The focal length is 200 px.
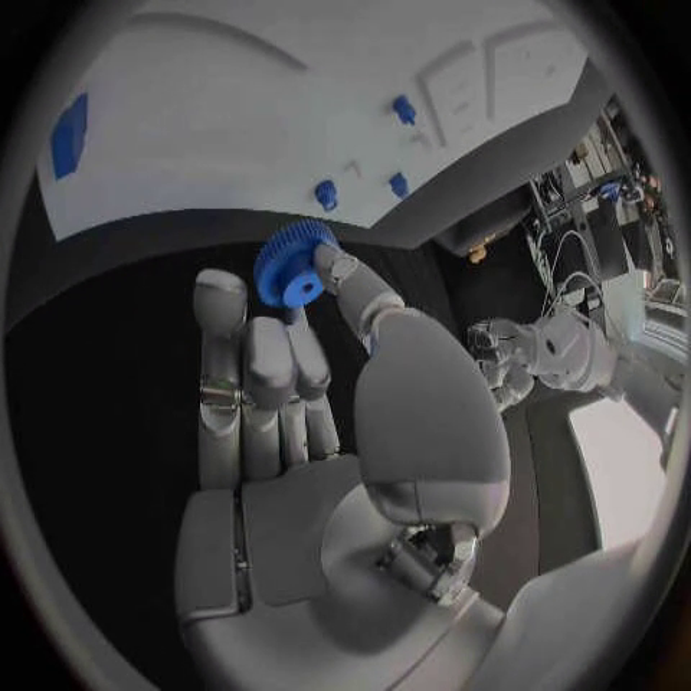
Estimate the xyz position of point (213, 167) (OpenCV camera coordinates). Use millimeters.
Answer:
(-88, -99, 96)

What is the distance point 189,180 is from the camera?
0.092 m

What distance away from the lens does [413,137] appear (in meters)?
0.144

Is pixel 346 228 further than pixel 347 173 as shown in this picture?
Yes

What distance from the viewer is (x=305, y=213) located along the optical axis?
208 millimetres

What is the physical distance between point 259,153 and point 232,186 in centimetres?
3.2

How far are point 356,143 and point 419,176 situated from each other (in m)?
0.133

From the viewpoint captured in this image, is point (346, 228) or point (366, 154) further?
point (346, 228)

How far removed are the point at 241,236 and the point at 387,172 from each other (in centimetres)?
18.1

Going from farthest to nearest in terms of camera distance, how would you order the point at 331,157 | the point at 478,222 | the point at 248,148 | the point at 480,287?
the point at 480,287 → the point at 478,222 → the point at 331,157 → the point at 248,148

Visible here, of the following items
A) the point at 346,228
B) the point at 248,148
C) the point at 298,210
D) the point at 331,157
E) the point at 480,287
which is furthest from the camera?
the point at 480,287

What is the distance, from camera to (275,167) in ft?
0.418

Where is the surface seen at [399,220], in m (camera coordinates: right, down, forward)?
(0.124, -0.209, 0.365)

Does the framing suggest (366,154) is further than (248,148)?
Yes

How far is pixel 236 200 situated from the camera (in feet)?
0.451

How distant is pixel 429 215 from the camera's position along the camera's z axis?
392 mm

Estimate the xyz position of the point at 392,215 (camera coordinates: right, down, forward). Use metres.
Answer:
(0.097, -0.194, 0.324)

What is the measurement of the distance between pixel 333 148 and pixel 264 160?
0.059 metres

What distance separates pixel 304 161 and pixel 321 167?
21 mm

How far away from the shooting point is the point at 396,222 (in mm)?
365

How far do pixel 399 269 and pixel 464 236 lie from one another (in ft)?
1.724

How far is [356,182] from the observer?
0.620ft

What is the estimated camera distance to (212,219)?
0.144 metres
